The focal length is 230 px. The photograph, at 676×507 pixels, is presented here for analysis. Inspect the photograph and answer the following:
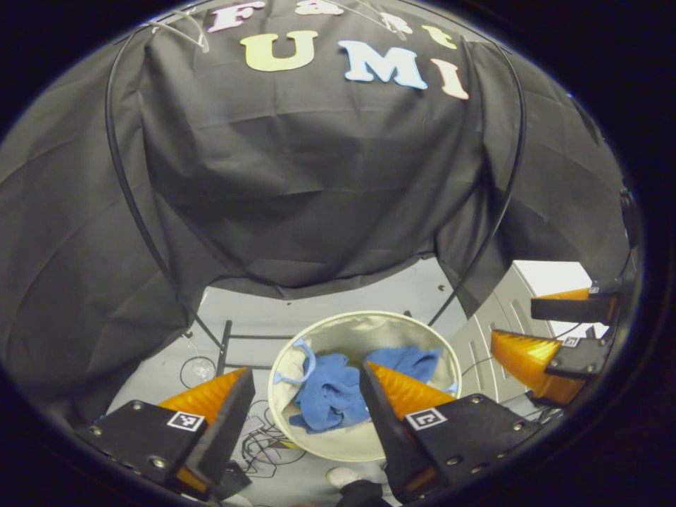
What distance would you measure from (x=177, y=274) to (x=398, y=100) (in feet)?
4.067

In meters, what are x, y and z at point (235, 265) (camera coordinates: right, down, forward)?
(-0.473, 0.061, 0.966)

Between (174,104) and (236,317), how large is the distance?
1.084m

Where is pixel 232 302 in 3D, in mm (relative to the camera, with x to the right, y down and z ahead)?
(-499, 270, 972)

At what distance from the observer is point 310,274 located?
1034 millimetres

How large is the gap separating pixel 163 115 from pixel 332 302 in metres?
1.192

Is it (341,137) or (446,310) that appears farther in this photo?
(446,310)

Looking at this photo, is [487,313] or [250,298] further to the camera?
[250,298]

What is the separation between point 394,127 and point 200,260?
40.76 inches

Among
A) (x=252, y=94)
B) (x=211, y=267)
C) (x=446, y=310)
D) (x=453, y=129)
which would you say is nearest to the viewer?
(x=252, y=94)

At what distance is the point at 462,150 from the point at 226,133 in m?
0.947

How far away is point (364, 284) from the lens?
1124 millimetres

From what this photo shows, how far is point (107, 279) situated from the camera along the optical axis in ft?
1.527

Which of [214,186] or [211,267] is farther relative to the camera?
[211,267]

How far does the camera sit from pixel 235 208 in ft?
2.550

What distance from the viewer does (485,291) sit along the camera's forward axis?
1.109 meters

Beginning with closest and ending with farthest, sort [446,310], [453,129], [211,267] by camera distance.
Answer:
1. [453,129]
2. [211,267]
3. [446,310]

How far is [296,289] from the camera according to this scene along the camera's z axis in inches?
41.76

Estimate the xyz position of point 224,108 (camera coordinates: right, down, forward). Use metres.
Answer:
(-0.357, -0.577, 0.549)

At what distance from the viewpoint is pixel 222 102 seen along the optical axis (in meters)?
0.532

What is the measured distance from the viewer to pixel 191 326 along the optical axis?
88.0cm

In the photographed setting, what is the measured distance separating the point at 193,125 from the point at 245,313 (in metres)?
0.937

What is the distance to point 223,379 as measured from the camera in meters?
0.113
